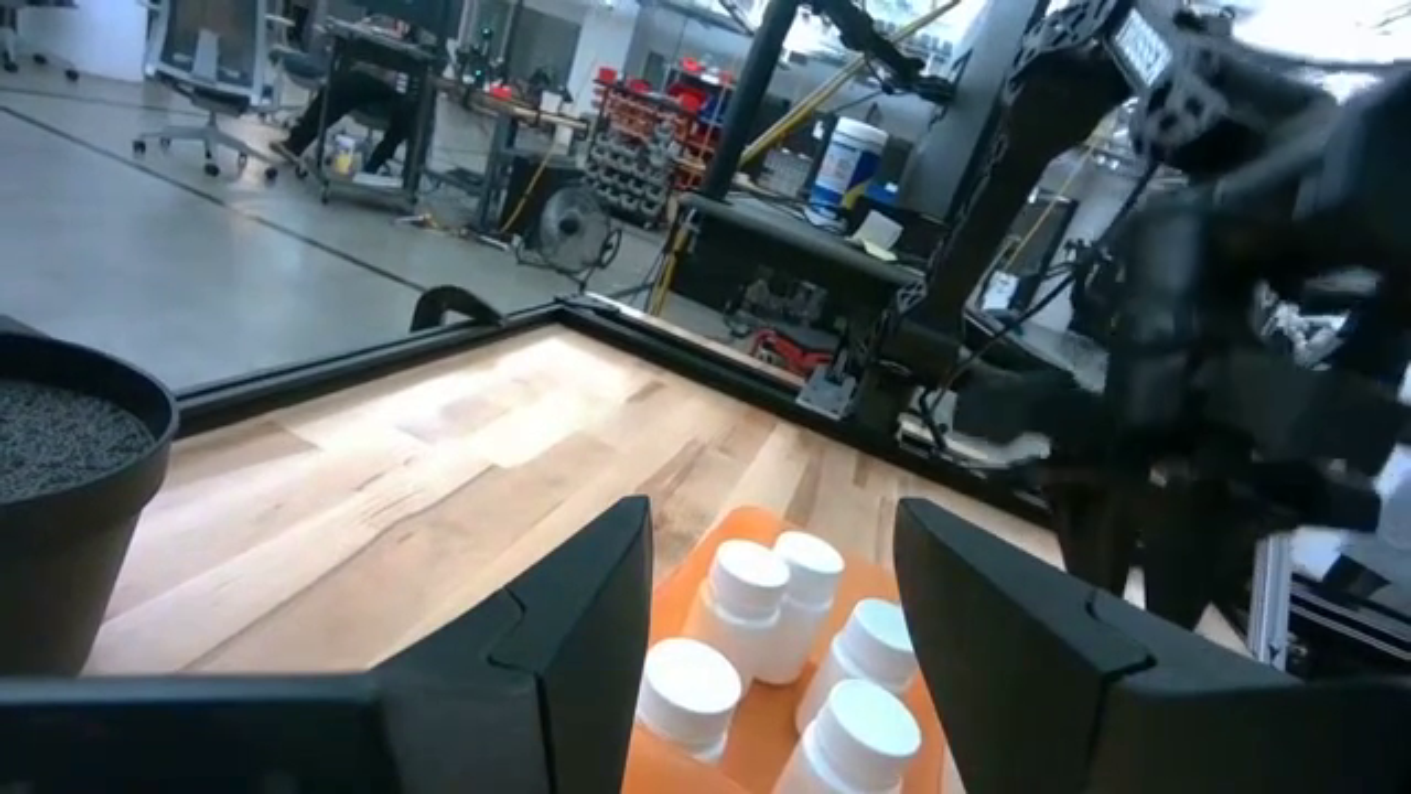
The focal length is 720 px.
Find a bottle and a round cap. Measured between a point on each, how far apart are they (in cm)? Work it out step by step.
Bottle: pixel (805, 552), depth ≈ 35.6 cm
Round cap: pixel (688, 693), depth ≈ 24.0 cm
Offset across the image ≈ 5.9 cm
Depth offset = 35.6 - 24.0 = 11.6 cm
Total distance = sqrt(offset across the image^2 + depth offset^2) = sqrt(5.9^2 + 11.6^2) = 13.0 cm
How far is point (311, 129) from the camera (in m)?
3.95
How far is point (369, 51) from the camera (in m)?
3.74
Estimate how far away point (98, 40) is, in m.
4.19
